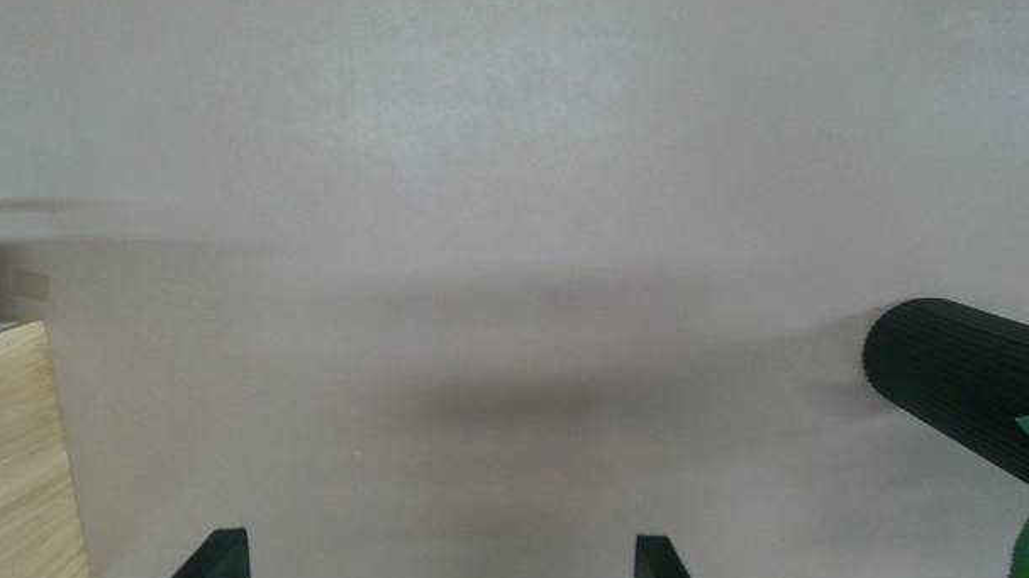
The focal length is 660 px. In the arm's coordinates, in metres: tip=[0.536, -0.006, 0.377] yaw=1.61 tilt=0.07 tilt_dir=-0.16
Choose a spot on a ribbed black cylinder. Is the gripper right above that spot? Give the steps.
Ribbed black cylinder: pixel (948, 360)
Where the gripper would land: (478, 297)
Error right in the picture ≈ 0.327 m
Error up in the picture ≈ -0.033 m
Picture right, in the arm's axes = (cos(yaw), sin(yaw)) = (cos(1.61), sin(1.61)) = (-0.039, 0.999)
Picture up, in the arm's axes = (-sin(yaw), cos(yaw)) = (-0.999, -0.039)
Move = error right × picture right + error up × picture up = 0.327 × (-0.039, 0.999) + (-0.033) × (-0.999, -0.039) = (0.020, 0.328) m
Goal = tip + move = (0.536, -0.006) + (0.020, 0.328) = (0.556, 0.322) m
Distance to move = √(0.020² + 0.328²) = 0.329 m
Lined up (within 0.02 m)? 0.329 ≥ 0.02, so no
